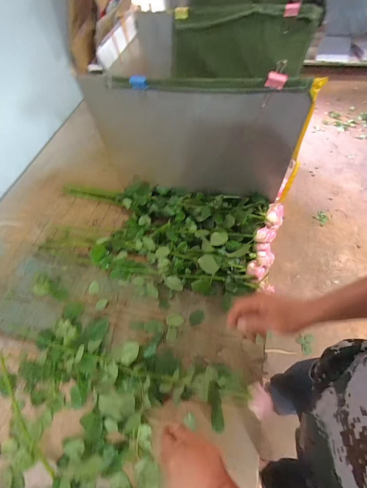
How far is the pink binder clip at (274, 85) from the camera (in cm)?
46.1
